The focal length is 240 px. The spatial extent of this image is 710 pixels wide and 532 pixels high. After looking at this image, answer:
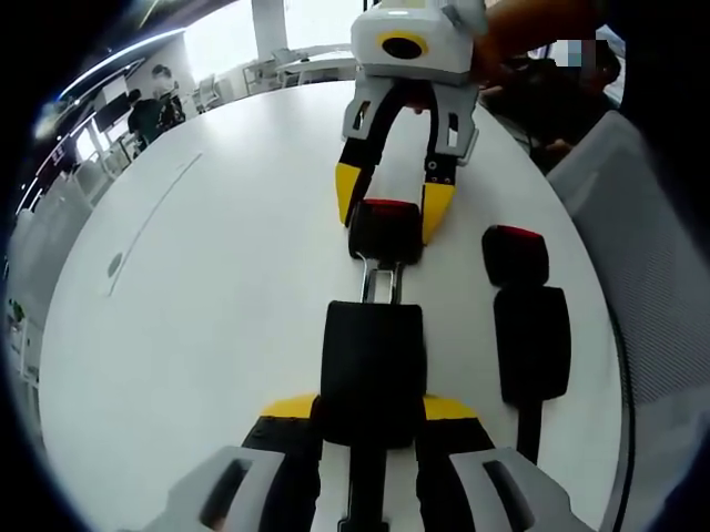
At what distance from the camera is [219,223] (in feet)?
0.655

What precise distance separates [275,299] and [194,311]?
0.076 metres

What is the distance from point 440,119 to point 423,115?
0.861ft

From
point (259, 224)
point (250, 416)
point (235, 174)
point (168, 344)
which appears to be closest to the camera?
point (250, 416)

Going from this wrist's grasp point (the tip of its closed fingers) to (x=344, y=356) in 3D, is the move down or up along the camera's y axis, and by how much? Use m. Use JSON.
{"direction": "up", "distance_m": 0.025}

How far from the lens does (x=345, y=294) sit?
15.9cm

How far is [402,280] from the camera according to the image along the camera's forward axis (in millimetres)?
164

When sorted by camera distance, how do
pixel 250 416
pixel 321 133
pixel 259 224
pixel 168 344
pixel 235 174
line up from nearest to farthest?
1. pixel 250 416
2. pixel 168 344
3. pixel 259 224
4. pixel 235 174
5. pixel 321 133

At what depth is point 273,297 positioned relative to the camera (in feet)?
0.521

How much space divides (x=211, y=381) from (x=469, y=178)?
306mm

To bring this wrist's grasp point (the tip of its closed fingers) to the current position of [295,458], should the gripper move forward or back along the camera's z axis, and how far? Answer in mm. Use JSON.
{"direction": "back", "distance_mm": 59}

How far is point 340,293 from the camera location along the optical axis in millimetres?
160

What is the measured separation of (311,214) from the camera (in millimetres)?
197

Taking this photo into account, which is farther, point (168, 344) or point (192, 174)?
point (192, 174)

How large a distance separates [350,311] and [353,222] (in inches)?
2.93

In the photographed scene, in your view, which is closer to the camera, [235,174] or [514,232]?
[514,232]

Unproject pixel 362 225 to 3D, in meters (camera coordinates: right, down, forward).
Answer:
(-0.002, -0.039, 0.158)

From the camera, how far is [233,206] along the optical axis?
210 millimetres

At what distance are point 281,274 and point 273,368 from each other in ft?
0.229

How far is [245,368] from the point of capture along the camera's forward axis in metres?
0.134

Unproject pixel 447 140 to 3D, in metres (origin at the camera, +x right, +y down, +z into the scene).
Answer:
(0.059, -0.101, 0.138)

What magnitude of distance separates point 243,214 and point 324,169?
0.099 m

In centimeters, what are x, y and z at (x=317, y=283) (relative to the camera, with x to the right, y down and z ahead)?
(-3.4, 0.1, 16.4)

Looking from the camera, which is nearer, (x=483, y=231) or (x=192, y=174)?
(x=483, y=231)

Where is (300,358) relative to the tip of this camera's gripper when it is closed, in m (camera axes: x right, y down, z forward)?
(-0.044, -0.010, 0.022)

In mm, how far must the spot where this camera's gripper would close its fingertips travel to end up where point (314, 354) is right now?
45

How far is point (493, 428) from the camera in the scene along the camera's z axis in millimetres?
111
